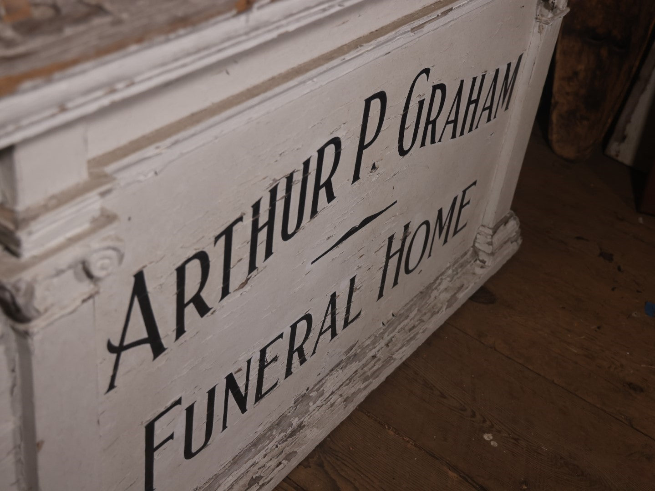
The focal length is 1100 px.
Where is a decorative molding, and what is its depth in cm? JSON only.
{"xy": [497, 240], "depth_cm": 223.5}
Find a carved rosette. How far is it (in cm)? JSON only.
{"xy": [103, 262], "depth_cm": 114.7}
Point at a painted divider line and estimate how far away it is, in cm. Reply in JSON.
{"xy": [354, 231], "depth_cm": 165.5}
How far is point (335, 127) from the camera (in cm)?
146.5
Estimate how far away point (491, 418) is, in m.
1.944
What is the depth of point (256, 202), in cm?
138.1
